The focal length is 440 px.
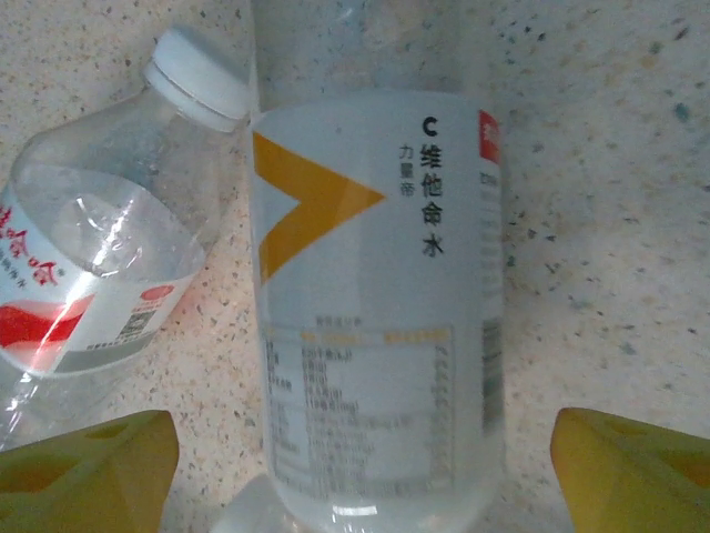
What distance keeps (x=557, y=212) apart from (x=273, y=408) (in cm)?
10.2

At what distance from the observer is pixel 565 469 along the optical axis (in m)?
0.089

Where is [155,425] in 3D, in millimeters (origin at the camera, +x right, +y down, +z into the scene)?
(-40, 31, 85)

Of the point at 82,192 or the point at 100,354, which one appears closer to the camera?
the point at 82,192

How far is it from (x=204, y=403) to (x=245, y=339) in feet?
0.130

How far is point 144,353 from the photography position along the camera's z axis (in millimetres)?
205

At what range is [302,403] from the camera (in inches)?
3.79

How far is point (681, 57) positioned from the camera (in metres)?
0.119

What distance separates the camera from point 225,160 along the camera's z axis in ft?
0.533

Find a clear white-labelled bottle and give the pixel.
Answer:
(377, 312)

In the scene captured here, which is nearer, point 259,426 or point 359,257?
point 359,257

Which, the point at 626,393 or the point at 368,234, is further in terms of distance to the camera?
the point at 626,393

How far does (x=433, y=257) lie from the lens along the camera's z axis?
9.0cm

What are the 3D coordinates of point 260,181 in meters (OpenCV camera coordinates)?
(-0.022, -0.021, 0.100)

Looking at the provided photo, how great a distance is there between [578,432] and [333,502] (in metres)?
0.053

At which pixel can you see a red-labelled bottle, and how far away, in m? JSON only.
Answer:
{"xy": [90, 289], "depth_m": 0.134}

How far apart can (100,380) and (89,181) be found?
3.37 inches

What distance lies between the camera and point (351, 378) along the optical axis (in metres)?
0.091

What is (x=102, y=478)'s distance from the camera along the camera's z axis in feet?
0.225
